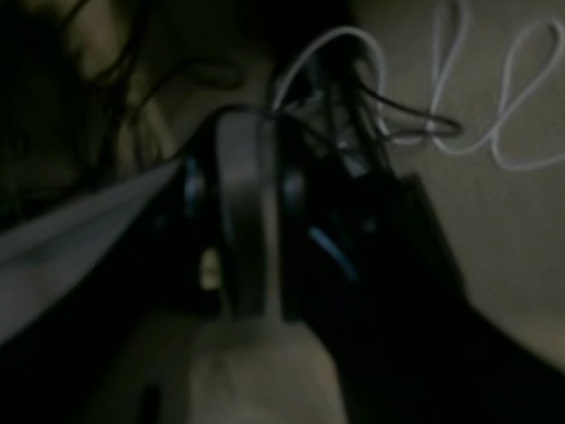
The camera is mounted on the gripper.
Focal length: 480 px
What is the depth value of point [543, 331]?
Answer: It's 72.8 cm away.
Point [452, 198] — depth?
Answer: Roughly 70.8 cm from the viewpoint.
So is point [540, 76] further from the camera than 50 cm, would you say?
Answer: yes
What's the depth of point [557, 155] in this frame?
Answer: The camera is 64.3 cm from point [557, 155].
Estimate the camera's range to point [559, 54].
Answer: About 60.3 cm from the camera.
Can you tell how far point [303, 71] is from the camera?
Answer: Around 64.9 cm.
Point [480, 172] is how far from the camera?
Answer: The depth is 68.2 cm.
